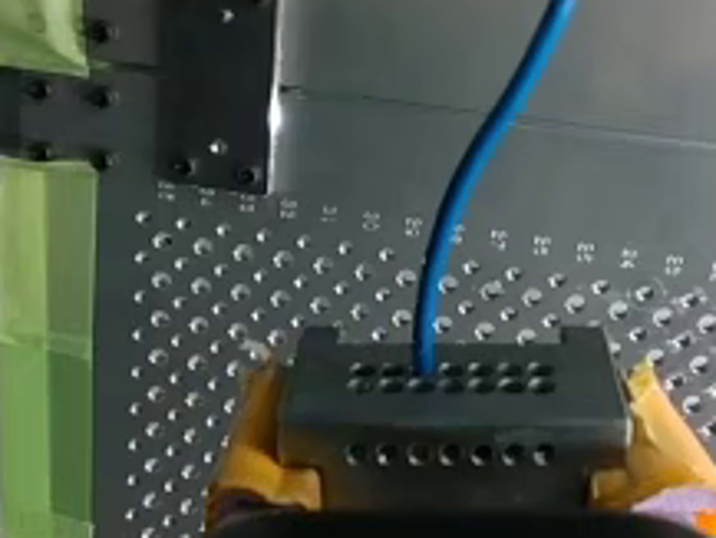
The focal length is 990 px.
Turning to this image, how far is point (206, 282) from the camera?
48.8 centimetres

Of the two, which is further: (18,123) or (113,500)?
(113,500)

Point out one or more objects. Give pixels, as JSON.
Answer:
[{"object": "blue cable", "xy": [522, 90]}]

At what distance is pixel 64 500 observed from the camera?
53.8 centimetres

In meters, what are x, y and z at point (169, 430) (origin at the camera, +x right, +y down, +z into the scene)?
(-0.095, 0.082, 0.513)

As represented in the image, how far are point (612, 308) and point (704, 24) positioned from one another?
131mm

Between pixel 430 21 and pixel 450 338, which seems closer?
pixel 430 21

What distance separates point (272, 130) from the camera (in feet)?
1.497

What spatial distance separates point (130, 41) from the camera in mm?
463

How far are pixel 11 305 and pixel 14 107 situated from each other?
99mm

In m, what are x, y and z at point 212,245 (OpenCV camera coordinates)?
(-0.069, -0.011, 0.482)

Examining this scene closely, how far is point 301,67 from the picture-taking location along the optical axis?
0.450 metres

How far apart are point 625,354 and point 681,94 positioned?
0.399 ft

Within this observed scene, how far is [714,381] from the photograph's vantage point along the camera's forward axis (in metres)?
0.446

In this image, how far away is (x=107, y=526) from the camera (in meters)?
0.536

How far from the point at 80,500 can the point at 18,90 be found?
0.212m

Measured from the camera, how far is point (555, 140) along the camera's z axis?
0.433 m

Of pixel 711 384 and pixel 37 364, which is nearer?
pixel 711 384
